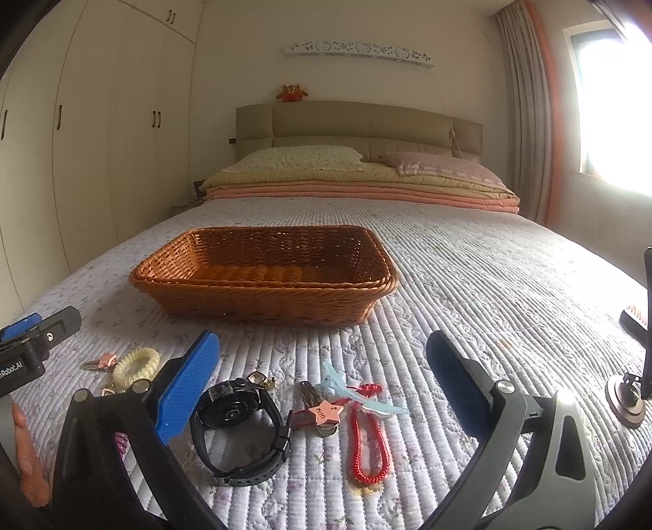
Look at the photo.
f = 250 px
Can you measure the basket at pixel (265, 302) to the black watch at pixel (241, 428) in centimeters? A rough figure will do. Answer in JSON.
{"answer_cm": 11}
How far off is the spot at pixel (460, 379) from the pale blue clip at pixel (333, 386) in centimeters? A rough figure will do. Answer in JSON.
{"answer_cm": 13}
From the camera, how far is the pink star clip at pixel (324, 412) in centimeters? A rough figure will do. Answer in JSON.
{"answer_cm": 15}
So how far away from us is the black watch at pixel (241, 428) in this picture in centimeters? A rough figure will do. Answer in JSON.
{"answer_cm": 14}
